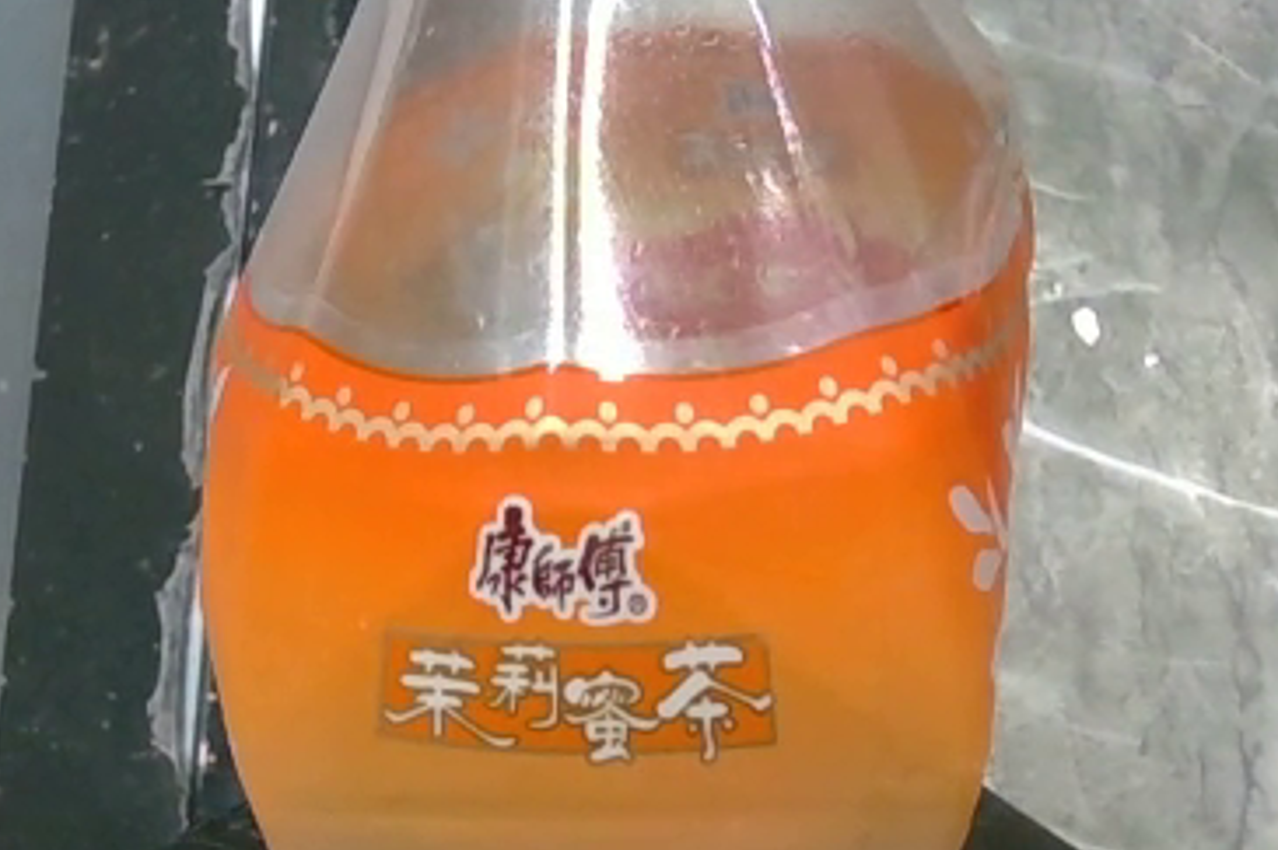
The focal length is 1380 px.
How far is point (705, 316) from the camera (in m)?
0.08
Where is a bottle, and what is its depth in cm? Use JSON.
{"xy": [628, 327], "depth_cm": 8.0}
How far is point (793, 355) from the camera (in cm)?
8.0
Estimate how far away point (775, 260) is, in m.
0.08
